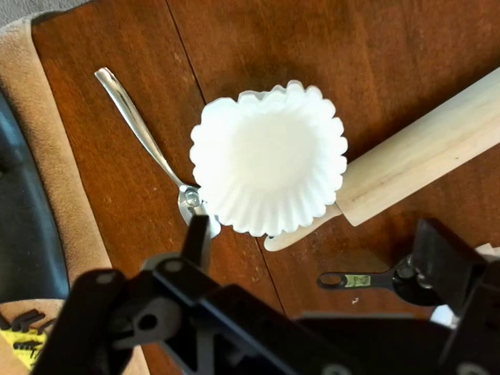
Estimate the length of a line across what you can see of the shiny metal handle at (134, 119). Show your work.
Actual size ≈ 14.1 cm
Edges: (100, 68), (179, 186)
Size in pixels = √((179 - 100)² + (186 - 68)²) = 142 px
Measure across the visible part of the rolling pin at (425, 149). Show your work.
Actual size ≈ 5.5 cm
Edges: (410, 124), (442, 175)
Size in pixels = √((442 - 410)² + (175 - 124)²) = 60 px
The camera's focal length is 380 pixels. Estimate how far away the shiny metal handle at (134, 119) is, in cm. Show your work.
Distance = focal length · actual size / size in pixels = 380 · 14.1 / 142 = 37.7 cm
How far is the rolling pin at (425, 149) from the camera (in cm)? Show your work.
Distance = focal length · actual size / size in pixels = 380 · 5.5 / 60 = 34.8 cm
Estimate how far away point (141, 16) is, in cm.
35.6
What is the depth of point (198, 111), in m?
0.39
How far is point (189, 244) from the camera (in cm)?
13.2
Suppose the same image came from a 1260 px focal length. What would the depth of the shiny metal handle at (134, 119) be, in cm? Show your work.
Distance = focal length · actual size / size in pixels = 1260 · 14.1 / 142 = 125.1 cm
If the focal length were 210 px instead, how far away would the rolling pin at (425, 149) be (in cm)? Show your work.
Distance = focal length · actual size / size in pixels = 210 · 5.5 / 60 = 19.2 cm
